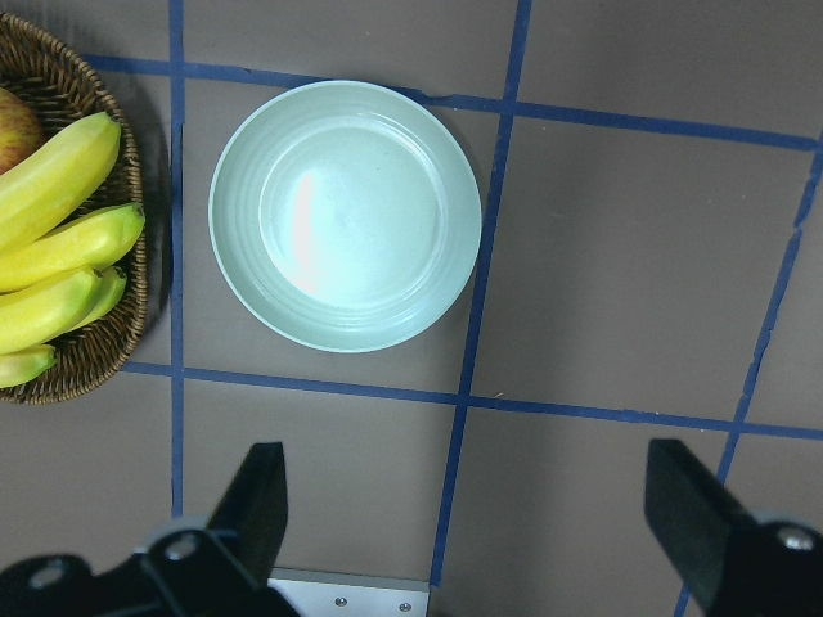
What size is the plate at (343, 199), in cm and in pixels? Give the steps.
Actual span ≈ 19.6 cm
Opposite edges: (344, 81), (344, 351)
Apparent span = 351 − 81 = 270 px
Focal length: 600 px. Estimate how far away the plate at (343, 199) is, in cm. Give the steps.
Depth = focal length × actual span / apparent span = 600 × 19.6 / 270 = 43.6 cm
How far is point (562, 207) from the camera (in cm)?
45.7
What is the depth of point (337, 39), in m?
0.42
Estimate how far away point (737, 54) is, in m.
0.42
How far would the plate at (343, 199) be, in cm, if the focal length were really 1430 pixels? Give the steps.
Depth = focal length × actual span / apparent span = 1430 × 19.6 / 270 = 103.8 cm
